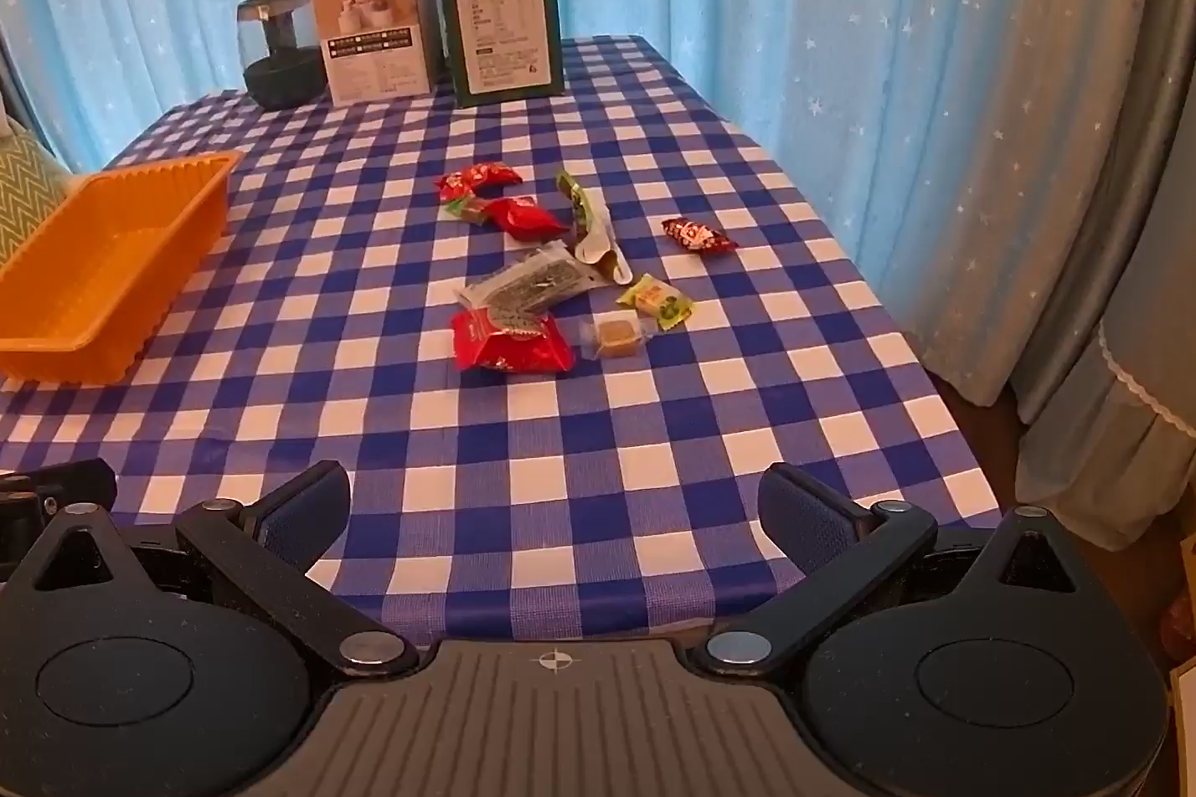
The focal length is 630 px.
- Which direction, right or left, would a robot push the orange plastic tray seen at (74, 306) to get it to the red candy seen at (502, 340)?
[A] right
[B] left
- [A]
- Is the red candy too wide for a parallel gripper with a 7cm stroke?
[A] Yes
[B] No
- [B]
